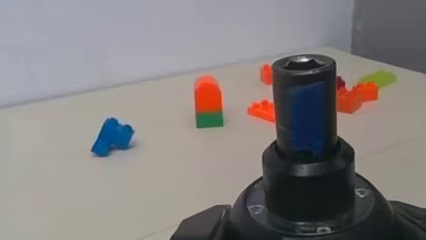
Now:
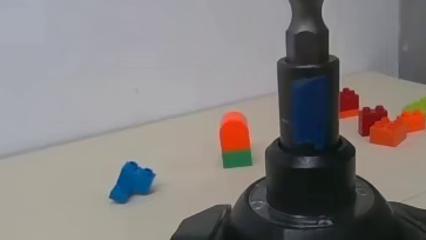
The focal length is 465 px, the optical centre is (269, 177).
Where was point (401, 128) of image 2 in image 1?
[357, 98]
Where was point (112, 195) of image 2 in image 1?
[94, 149]
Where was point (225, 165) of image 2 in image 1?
[199, 125]
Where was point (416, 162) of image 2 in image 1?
[369, 127]
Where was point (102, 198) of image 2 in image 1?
[84, 151]
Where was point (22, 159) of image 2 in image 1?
out of view
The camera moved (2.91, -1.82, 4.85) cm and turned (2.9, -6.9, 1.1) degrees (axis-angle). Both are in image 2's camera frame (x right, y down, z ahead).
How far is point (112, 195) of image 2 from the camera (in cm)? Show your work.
Match in image 1: (94, 149)
Lens distortion: small
Without the rotation = (94, 149) rotated by (-2.9, 6.9, -1.1) degrees = (155, 176)
Parallax in x = 155 − 112 = 43 px
Pixels from centre = 155 − 269 = -114 px
Depth = (focal length × move right − pixels from centre × move ahead) ÷ parallax = (465 × 2.91 − (-114) × 4.85) ÷ 43 = (1353.15 − (-552.9)) ÷ 43 = 1906.05 ÷ 43 = 44.3 cm
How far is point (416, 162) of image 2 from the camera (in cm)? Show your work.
Match in image 1: (369, 127)
Lens distortion: small
Without the rotation = (369, 127) rotated by (-2.9, 6.9, -1.1) degrees = (428, 147)
Parallax in y = 147 − 162 = -15 px
Pixels from centre = 147 − 177 = -30 px
Depth = (focal length × move down − pixels from centre × move ahead) ÷ parallax = (465 × (-1.82) − (-30) × 4.85) ÷ (-15) = (-846.3 − (-145.5)) ÷ (-15) = -700.8 ÷ (-15) = 46.7 cm
